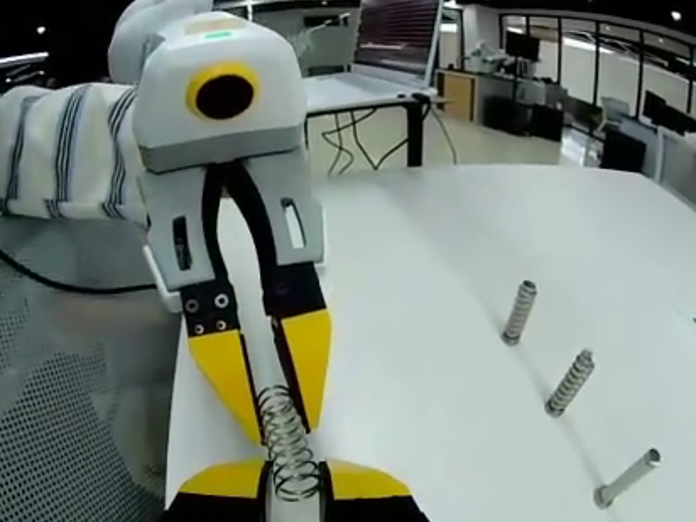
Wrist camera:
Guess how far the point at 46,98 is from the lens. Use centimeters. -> 19 cm
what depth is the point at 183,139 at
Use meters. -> 0.13 m
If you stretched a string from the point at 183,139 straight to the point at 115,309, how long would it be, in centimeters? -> 20 cm
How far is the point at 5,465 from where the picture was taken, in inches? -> 4 in
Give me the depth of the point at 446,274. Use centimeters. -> 36 cm
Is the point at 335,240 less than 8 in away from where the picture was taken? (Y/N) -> N
